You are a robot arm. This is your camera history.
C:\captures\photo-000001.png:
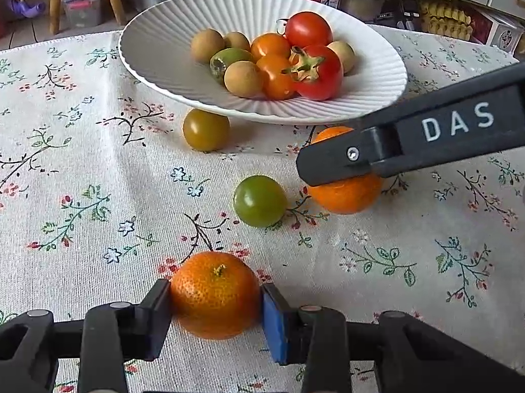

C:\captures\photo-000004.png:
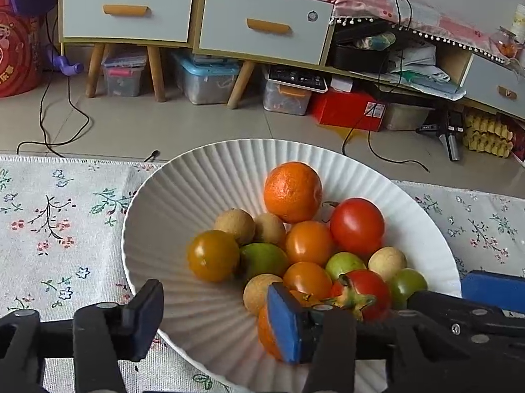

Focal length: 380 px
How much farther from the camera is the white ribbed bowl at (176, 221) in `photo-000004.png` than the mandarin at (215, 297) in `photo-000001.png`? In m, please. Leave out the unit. 0.101
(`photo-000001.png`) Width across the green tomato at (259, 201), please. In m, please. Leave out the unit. 0.028
